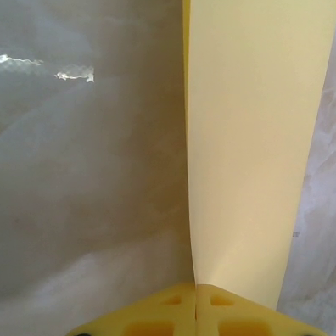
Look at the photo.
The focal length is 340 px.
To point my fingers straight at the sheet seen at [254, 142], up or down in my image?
up
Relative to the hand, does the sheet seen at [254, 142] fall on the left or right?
right
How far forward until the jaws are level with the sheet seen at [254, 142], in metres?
0.048
